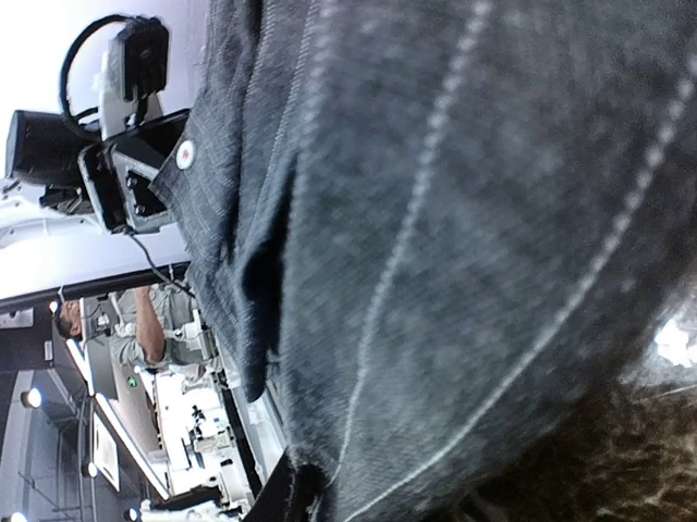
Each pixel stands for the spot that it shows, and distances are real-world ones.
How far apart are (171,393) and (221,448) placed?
98.8cm

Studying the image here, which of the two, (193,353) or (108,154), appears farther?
(193,353)

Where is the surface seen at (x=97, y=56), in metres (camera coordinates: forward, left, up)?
(0.529, 0.456, 0.389)

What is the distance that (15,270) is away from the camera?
0.626 m

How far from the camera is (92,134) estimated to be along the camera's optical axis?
25.3 centimetres

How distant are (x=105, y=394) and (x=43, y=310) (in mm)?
299

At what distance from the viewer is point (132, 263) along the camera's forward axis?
0.768 metres

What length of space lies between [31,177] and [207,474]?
11.422ft

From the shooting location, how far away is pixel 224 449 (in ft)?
10.019

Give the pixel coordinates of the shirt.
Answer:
(457,218)

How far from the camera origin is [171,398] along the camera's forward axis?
360.6cm

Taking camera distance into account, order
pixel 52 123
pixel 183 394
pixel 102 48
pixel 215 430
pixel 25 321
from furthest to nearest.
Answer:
pixel 183 394 > pixel 215 430 > pixel 25 321 > pixel 102 48 > pixel 52 123

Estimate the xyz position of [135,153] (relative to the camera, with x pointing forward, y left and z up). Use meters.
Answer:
(0.204, 0.128, 0.068)

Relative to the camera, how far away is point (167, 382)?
12.287ft

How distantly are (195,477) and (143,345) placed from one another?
2476mm

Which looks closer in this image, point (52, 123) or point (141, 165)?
point (141, 165)

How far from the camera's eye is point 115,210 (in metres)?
0.240

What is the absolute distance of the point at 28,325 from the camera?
30.26 inches
